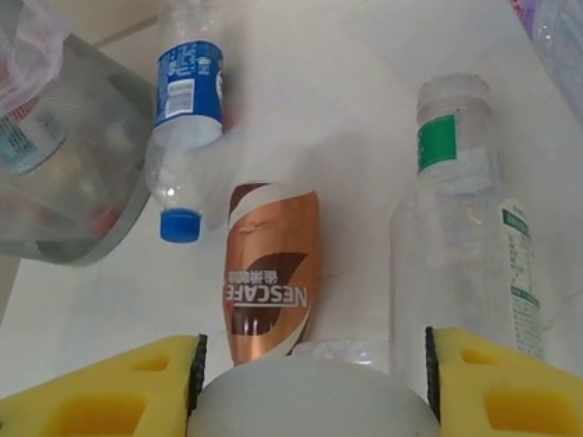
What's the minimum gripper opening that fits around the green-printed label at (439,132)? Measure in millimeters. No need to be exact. 20
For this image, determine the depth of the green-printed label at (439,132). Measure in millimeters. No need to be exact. 281
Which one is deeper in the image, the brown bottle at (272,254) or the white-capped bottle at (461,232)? brown bottle
